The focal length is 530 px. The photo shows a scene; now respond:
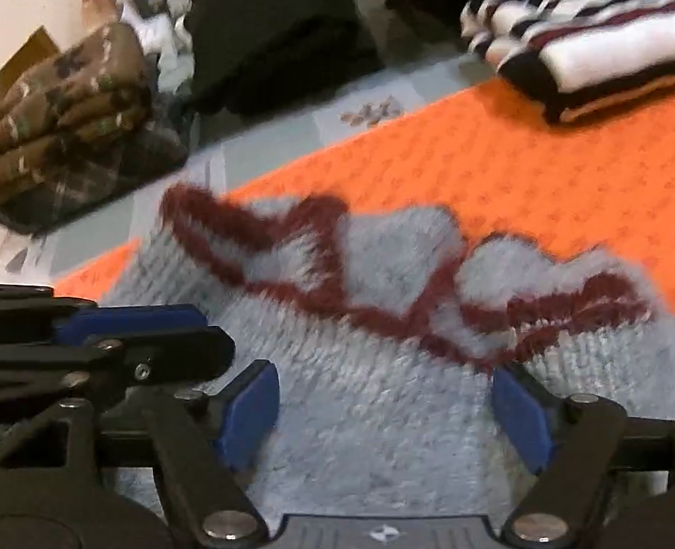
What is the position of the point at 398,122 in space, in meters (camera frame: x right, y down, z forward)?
(0.053, -0.135, 0.451)

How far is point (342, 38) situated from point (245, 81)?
0.331ft

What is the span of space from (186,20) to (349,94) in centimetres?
24.1

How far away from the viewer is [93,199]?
48.9 cm

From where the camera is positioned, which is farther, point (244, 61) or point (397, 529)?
point (244, 61)

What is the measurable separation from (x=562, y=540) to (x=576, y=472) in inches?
0.64

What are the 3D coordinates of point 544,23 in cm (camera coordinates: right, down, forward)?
(16.0, -19.8, 35.6)

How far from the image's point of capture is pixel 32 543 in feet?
0.16

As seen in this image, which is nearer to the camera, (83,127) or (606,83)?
(606,83)

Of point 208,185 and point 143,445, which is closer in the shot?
point 143,445

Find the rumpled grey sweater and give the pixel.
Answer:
(373, 372)

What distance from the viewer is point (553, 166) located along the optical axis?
0.36 meters

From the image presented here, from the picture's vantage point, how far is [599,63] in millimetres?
336

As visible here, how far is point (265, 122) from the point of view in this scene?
0.52m

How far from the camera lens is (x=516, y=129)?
1.305 feet

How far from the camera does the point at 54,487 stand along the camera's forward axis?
0.06m

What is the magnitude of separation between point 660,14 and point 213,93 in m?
0.41

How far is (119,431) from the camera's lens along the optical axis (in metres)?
0.08
